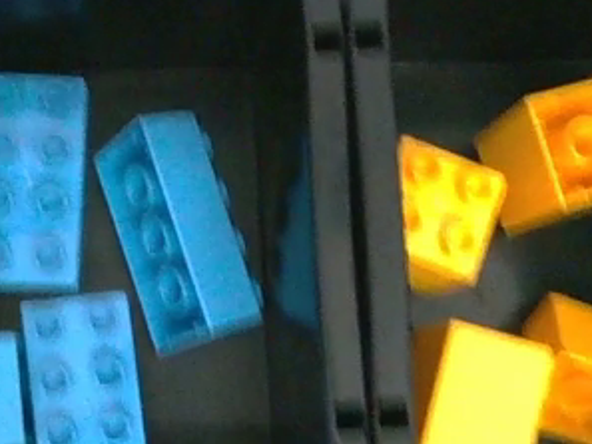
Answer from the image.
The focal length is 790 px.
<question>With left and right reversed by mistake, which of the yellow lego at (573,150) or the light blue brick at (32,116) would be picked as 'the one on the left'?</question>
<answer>the yellow lego</answer>
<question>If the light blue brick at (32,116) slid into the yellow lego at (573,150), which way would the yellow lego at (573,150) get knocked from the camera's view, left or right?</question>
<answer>right</answer>
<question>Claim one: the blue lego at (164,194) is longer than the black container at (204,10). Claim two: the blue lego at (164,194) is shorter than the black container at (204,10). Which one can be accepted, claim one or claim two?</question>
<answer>claim two</answer>
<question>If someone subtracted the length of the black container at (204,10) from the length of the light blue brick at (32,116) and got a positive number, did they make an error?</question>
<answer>yes</answer>
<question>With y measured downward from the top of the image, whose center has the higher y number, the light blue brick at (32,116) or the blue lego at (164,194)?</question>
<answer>the blue lego</answer>
